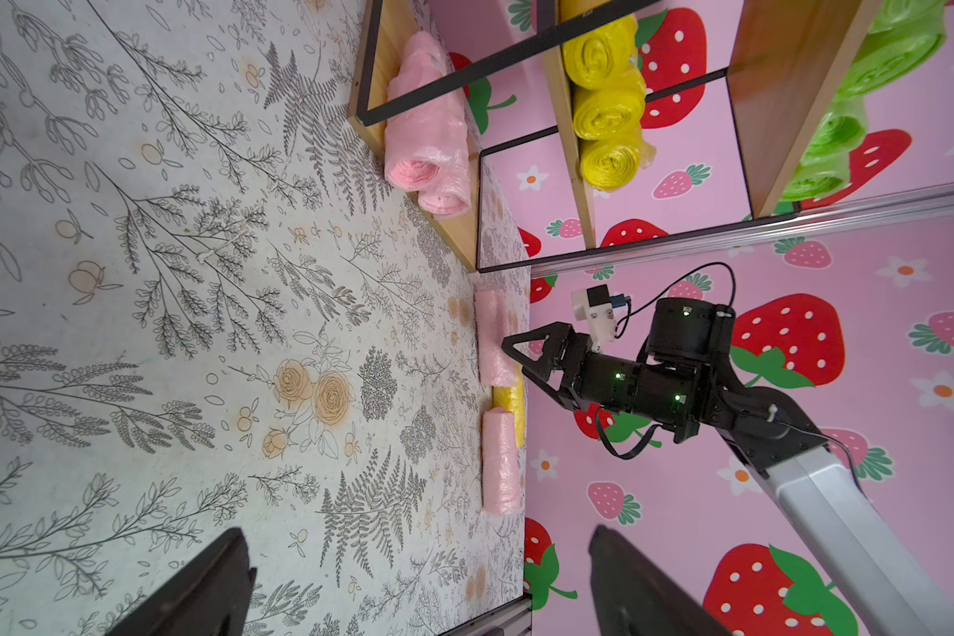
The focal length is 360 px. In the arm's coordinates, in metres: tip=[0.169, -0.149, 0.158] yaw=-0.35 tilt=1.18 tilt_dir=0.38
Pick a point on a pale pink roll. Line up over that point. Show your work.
Pale pink roll: at (502, 479)
Spot straight below the gripper: (140, 487)
Gap right in the picture ≈ 0.431 m
Gap up in the picture ≈ -0.055 m (measured parallel to the ground, though from here the point appears above the landing spot)
Picture right, in the arm's axes = (cos(yaw), sin(yaw)) = (cos(-0.35), sin(-0.35)) = (0.939, -0.343)
Picture up, in the arm's axes = (-sin(yaw), cos(yaw)) = (0.343, 0.939)
Move = gap right × picture right + gap up × picture up = 0.431 × (0.939, -0.343) + (-0.055) × (0.343, 0.939) = (0.386, -0.199) m
Target = tip + move = (0.169, -0.149) + (0.386, -0.199) = (0.555, -0.348) m
Length of the move = √(0.386² + (-0.199)²) = 0.434 m
Lined up already (within 0.02 m)? 0.434 ≥ 0.02, so no
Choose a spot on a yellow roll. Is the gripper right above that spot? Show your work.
Yellow roll: at (599, 55)
Spot straight below the gripper: (140, 487)
Gap right in the picture ≈ 0.159 m
Gap up in the picture ≈ 0.265 m
Picture right, in the arm's axes = (cos(yaw), sin(yaw)) = (cos(-0.35), sin(-0.35)) = (0.939, -0.343)
Picture up, in the arm's axes = (-sin(yaw), cos(yaw)) = (0.343, 0.939)
Move = gap right × picture right + gap up × picture up = 0.159 × (0.939, -0.343) + 0.265 × (0.343, 0.939) = (0.240, 0.194) m
Target = tip + move = (0.169, -0.149) + (0.240, 0.194) = (0.409, 0.045) m
Length of the move = √(0.240² + 0.194²) = 0.309 m
Lined up (within 0.02 m)? 0.309 ≥ 0.02, so no
